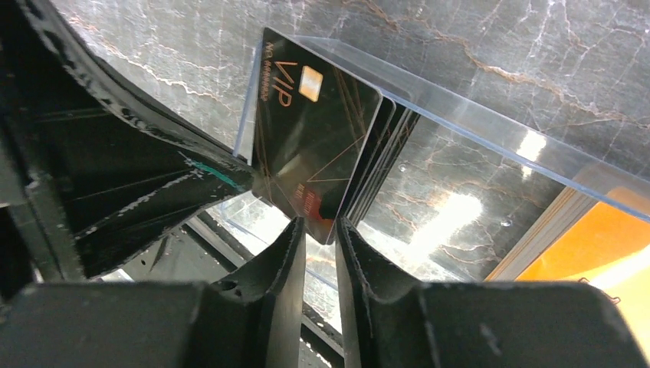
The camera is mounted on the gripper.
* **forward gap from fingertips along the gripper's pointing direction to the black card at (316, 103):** 2cm
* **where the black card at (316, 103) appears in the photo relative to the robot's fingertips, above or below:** above
